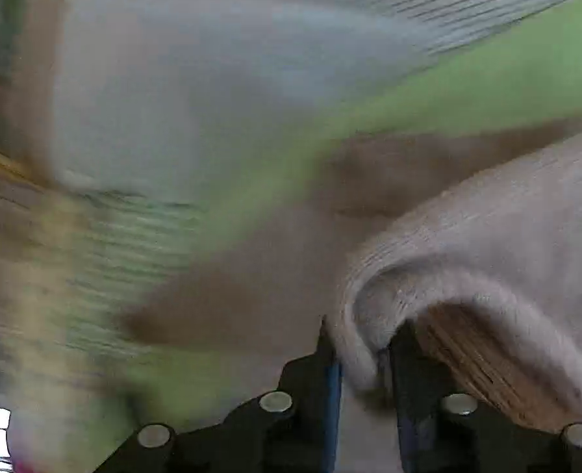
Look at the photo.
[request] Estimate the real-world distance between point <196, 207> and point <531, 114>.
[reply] It's about 56.3 cm.
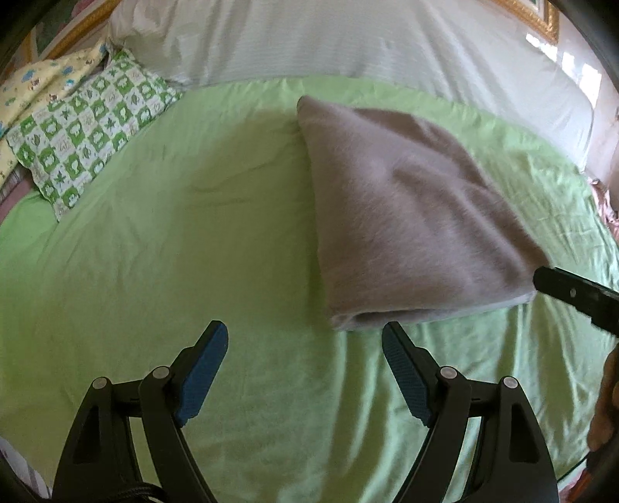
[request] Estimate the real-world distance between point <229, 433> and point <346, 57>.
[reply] It's about 56.0 cm.
